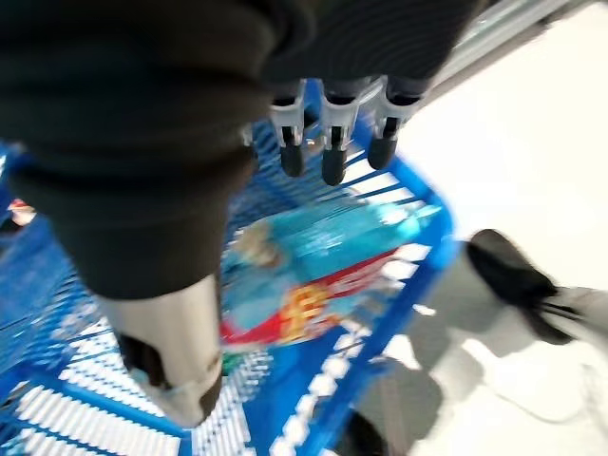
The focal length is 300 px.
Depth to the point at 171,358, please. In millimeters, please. 89
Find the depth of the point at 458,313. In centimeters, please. 57.0
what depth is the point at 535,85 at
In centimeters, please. 61.4
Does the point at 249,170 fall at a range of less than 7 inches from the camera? yes
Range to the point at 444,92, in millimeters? 637
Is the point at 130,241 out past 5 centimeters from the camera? yes
